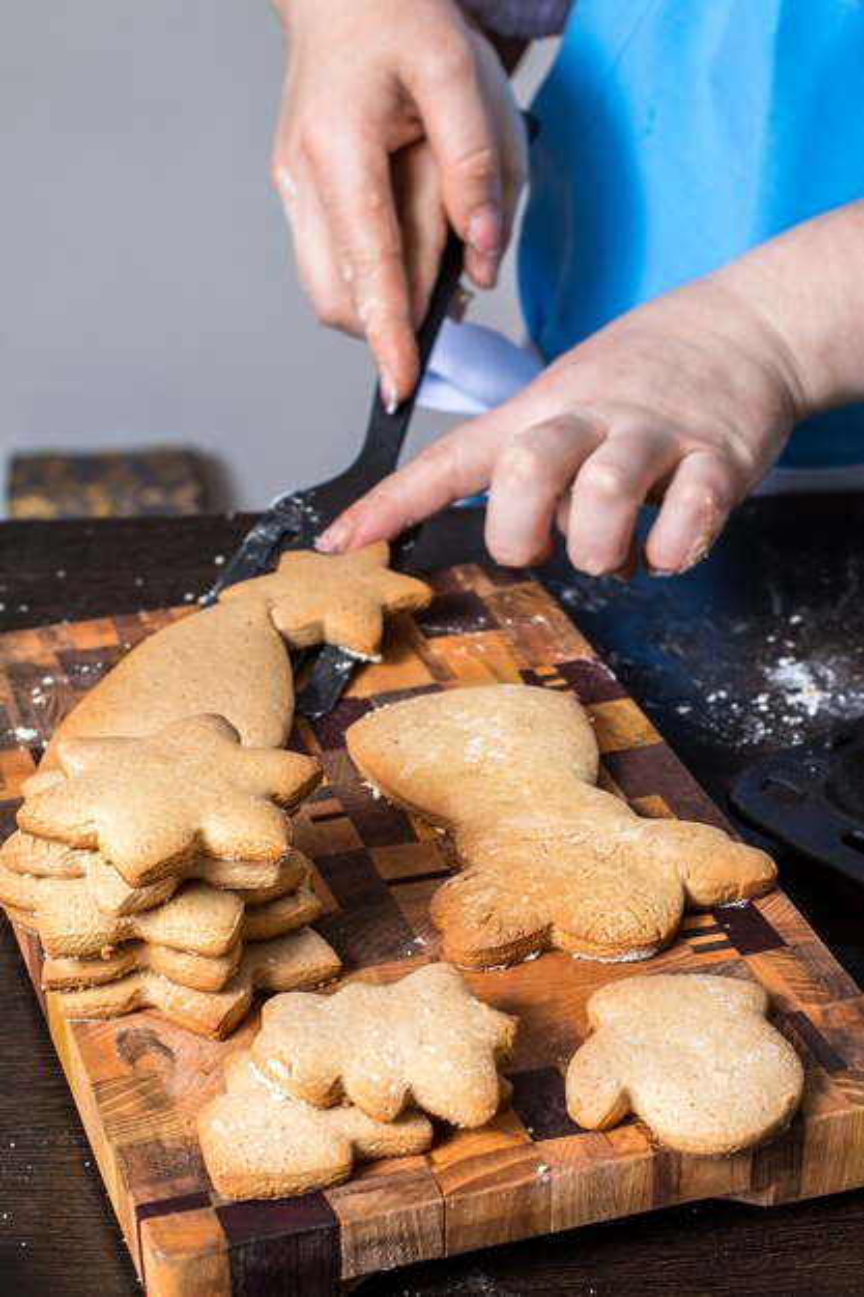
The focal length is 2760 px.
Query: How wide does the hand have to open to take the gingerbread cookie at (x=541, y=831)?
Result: 8.5 centimetres.
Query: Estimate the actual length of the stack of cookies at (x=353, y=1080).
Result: 9.3 centimetres.
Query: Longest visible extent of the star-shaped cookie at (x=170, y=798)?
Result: 8.7 centimetres.
